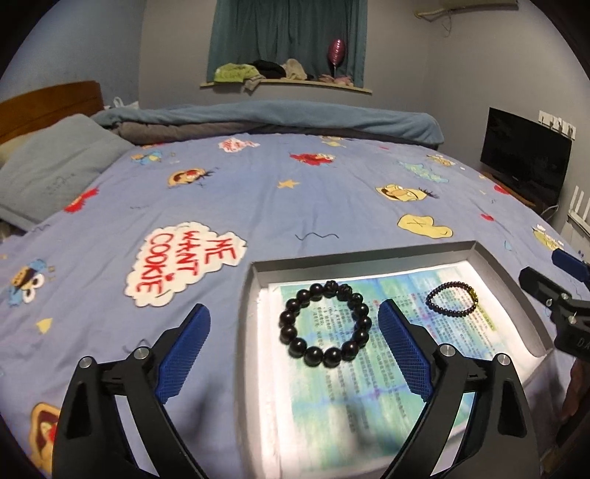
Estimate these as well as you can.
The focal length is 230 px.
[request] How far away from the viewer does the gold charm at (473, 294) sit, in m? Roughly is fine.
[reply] 0.20
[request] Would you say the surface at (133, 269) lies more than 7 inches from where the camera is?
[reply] yes
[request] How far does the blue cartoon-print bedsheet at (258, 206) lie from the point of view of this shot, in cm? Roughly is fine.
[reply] 37
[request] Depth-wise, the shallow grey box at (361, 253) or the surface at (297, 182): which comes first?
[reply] shallow grey box at (361, 253)
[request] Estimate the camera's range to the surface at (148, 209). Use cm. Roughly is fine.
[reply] 36
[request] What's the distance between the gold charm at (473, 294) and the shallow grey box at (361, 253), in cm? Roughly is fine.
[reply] 15
